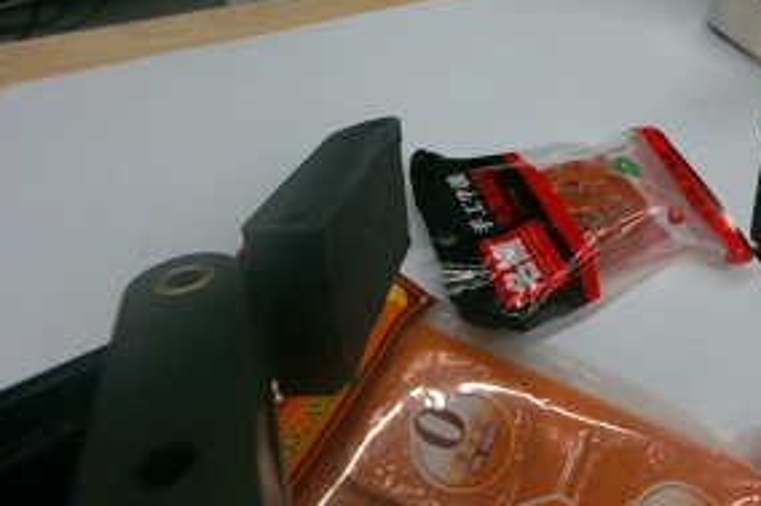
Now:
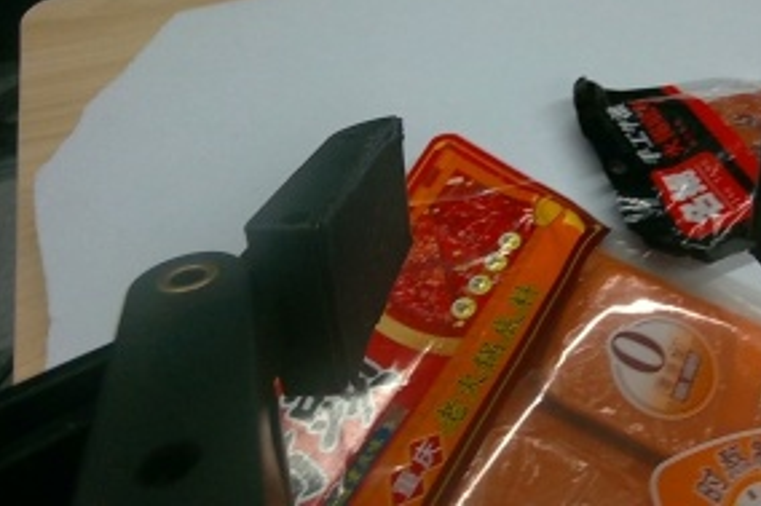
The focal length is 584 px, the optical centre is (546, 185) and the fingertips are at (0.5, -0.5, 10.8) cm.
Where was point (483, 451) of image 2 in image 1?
out of view
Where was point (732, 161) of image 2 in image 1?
[556, 229]
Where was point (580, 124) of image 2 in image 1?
[414, 197]
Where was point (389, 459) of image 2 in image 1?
out of view
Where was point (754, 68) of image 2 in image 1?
[597, 132]
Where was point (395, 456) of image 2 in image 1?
out of view
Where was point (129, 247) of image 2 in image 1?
out of view
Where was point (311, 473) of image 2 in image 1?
out of view
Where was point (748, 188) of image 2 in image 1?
[567, 257]
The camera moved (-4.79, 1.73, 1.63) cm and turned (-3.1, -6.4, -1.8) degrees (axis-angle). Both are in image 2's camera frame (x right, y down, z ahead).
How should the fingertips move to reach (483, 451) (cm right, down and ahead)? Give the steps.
Same point in image 1: out of view, so can't triangulate
Depth by eye ~ 17.6 cm
Right of the camera = (x - centre x) * depth / focal length = (483 - 546) * 17.6 / 584 = -1.9 cm
Down from the camera = (y - centre y) * depth / focal length = (451 - 185) * 17.6 / 584 = 8.0 cm
Offset = (right, down, depth) - fingertips = (-1.9, 8.0, 17.6) - (0.5, -0.5, 10.8) = (-2.4, 8.5, 6.8) cm
Between the fingers? no
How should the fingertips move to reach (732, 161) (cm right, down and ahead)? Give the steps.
Same point in image 1: (556, 229)
Lens distortion: small
Without the rotation = (556, 229) rotated by (3.1, 6.4, 1.8) degrees = (621, 199)
Shift in x = 621 - 732 = -111 px
Pixels from centre = 621 - 546 = 75 px
Depth = (focal length * move right - pixels from centre * move ahead) / shift = (584 * (-4.79) - 75 * 1.63) / (-111) = (-2797.36 - 122.25) / (-111) = -2919.61 / (-111) = 26.3 cm
Right of the camera = (x - centre x) * depth / focal length = (732 - 546) * 26.3 / 584 = 8.4 cm
Down from the camera = (y - centre y) * depth / focal length = (161 - 185) * 26.3 / 584 = -1.1 cm
Offset = (right, down, depth) - fingertips = (8.4, -1.1, 26.3) - (0.5, -0.5, 10.8) = (7.9, -0.6, 15.5) cm
Between the fingers? no
